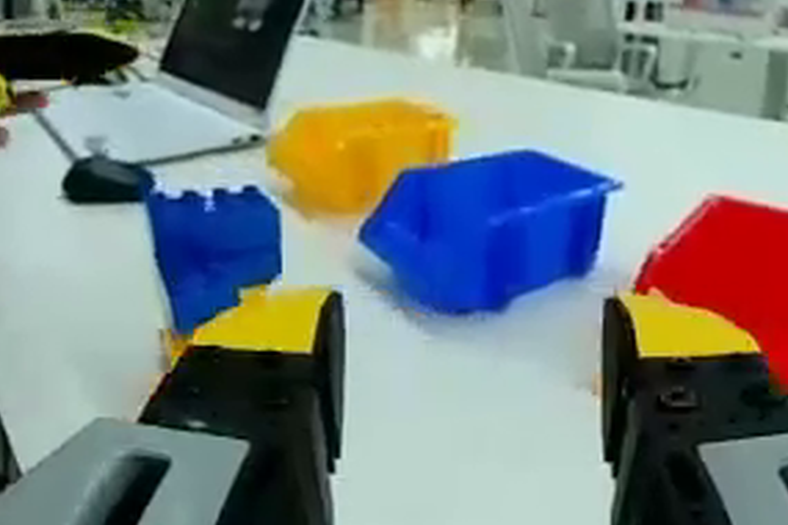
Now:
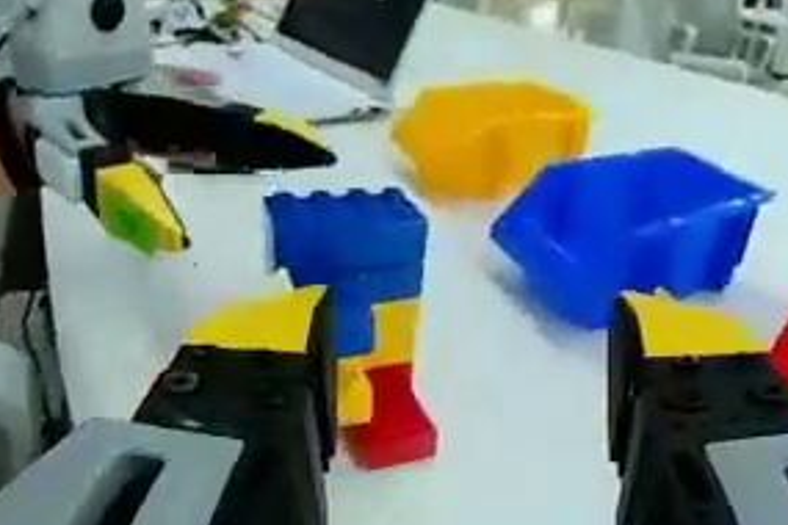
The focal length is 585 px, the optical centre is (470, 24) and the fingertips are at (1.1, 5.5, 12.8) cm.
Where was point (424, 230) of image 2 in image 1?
[277, 216]
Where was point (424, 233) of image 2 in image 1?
[277, 218]
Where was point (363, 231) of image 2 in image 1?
[225, 219]
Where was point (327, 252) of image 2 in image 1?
[197, 240]
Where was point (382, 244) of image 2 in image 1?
[242, 229]
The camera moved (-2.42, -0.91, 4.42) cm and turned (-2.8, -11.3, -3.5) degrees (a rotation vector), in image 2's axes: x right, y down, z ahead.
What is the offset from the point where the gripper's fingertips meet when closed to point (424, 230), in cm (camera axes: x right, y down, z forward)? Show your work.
Same point in image 1: (277, 216)
Lens distortion: too large to triangulate
Estimated depth ≈ 22.2 cm
Right of the camera ≈ -1.9 cm
Down from the camera ≈ 8.2 cm
Offset = (right, down, depth) - fingertips = (-1.9, 8.2, 22.2) - (1.1, 5.5, 12.8) = (-3.0, 2.7, 9.4) cm
Would the fingertips close on that exact spot? no
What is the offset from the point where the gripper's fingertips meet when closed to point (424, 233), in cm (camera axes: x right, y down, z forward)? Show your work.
Same point in image 1: (277, 218)
Lens distortion: too large to triangulate
Estimated depth ≈ 22.2 cm
Right of the camera ≈ -1.9 cm
Down from the camera ≈ 8.3 cm
Offset = (right, down, depth) - fingertips = (-1.9, 8.3, 22.2) - (1.1, 5.5, 12.8) = (-3.0, 2.8, 9.4) cm
Would the fingertips close on that exact spot? no
